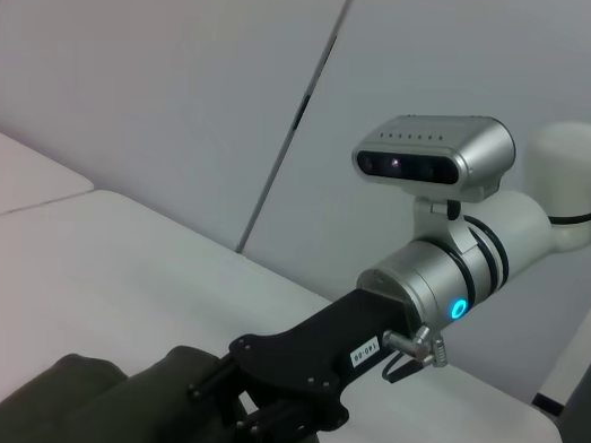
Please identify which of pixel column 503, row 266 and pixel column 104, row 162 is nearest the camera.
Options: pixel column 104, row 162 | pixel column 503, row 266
pixel column 503, row 266

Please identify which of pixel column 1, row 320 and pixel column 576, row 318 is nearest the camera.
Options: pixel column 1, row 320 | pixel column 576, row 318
pixel column 1, row 320

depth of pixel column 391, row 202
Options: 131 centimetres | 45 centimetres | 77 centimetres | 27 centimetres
77 centimetres

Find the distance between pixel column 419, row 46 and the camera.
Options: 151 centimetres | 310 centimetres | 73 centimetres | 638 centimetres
73 centimetres

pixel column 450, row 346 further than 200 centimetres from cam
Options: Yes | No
No

